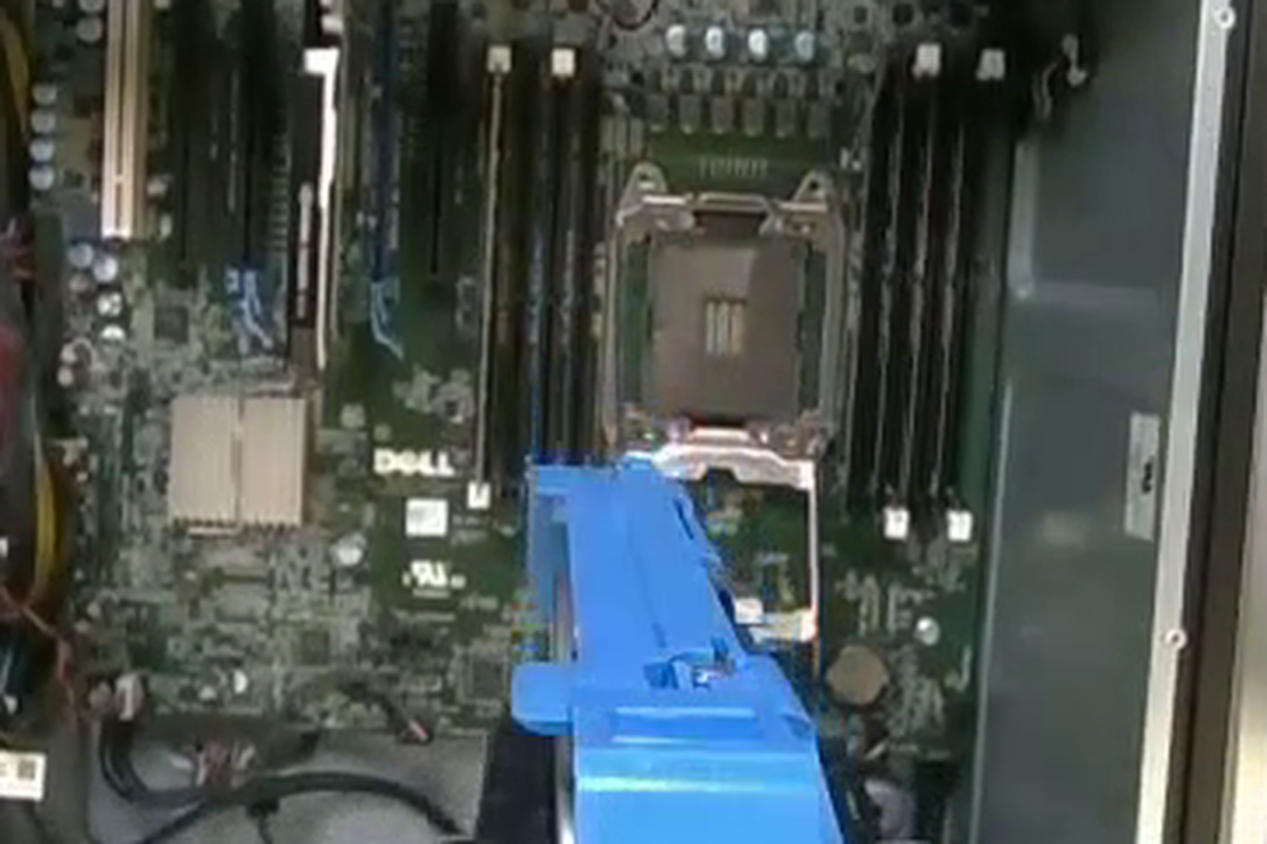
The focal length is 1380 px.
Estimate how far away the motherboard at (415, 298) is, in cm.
45.8
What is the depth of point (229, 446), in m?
0.45
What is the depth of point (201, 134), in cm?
44.8
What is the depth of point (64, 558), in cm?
40.8
